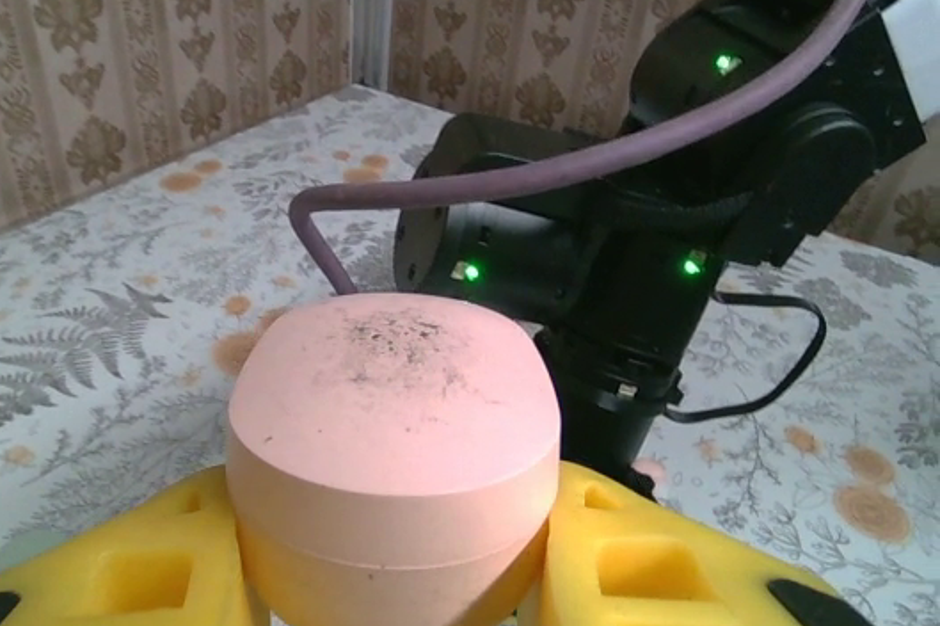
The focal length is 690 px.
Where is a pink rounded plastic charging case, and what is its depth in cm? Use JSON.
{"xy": [393, 457], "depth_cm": 6.7}
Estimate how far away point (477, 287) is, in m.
0.242
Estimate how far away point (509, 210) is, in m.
0.240
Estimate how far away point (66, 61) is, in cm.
63.4
